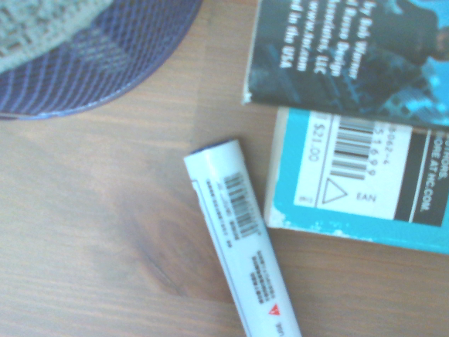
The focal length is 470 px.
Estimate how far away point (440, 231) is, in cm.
12.2
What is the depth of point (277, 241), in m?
0.149
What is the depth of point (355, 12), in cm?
8.9
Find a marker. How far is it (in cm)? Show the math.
Location: (247, 263)
Opposite edges: (223, 270), (275, 253)
Size in pixels = √((275 - 223)² + (270 - 253)²) = 55 px
True size ≈ 1.6 cm
Distance = focal length × true size / size in pixels = 470 × 1.6 / 55 = 13.7 cm
